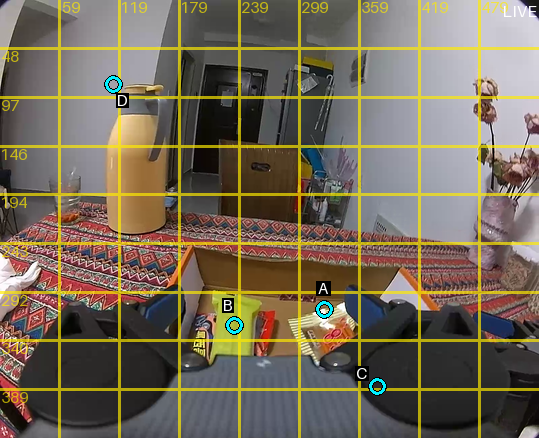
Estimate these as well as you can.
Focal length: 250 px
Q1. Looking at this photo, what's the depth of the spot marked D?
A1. Maybe 2.080 meters.

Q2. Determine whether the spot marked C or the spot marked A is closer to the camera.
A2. The spot marked C, it seems.

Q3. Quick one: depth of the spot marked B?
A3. The depth is 0.234 meters.

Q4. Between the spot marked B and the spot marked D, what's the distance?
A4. Straight line: 2.969 meters.

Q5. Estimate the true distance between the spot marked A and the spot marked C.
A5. ~0.306 meters

